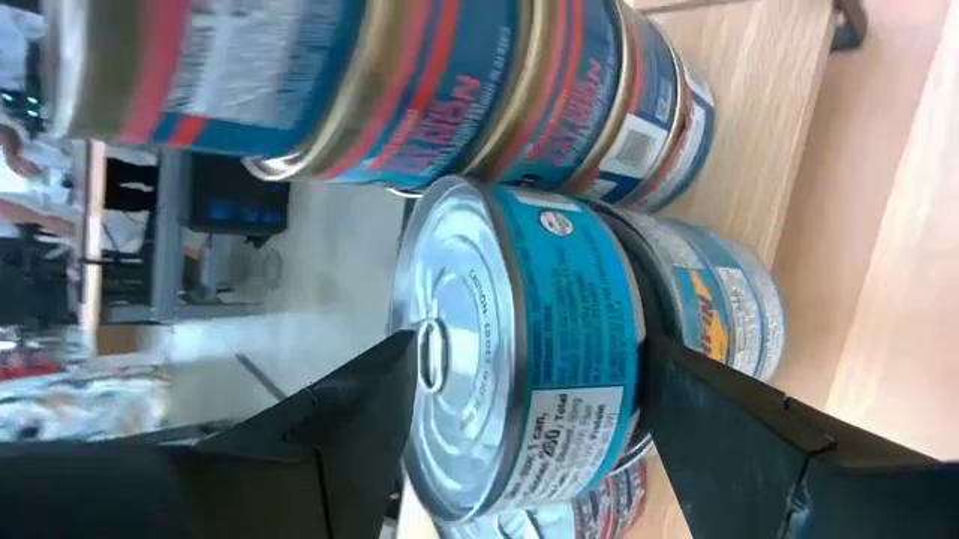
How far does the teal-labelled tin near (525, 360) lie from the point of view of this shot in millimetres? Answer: About 96 mm from the camera.
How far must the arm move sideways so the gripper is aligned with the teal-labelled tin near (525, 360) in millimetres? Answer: About 2 mm left.
